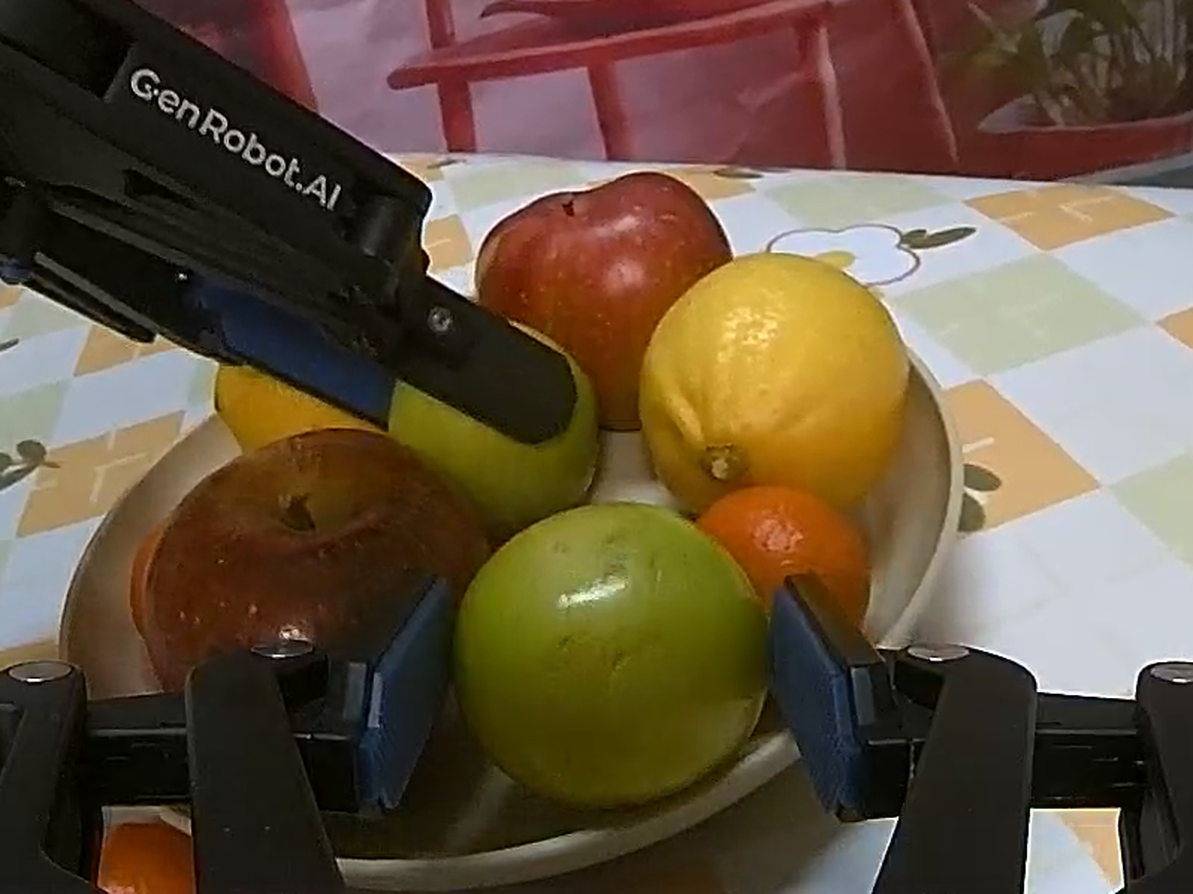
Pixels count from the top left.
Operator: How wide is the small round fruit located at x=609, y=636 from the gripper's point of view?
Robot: 0.041 m
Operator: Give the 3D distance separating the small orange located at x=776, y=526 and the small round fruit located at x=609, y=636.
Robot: 0.060 m
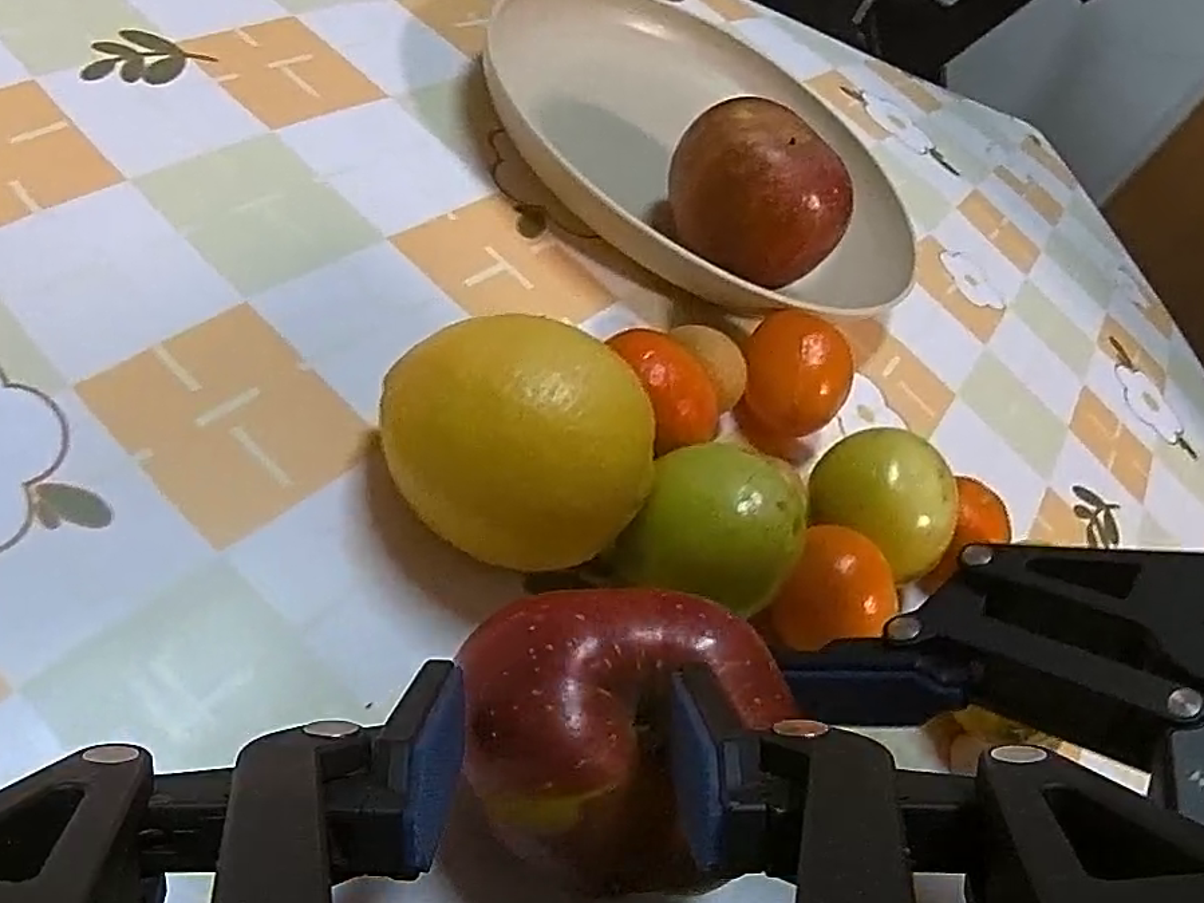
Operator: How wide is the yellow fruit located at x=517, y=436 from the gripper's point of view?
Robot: 0.060 m
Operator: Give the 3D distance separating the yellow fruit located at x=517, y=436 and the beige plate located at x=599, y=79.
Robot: 0.244 m
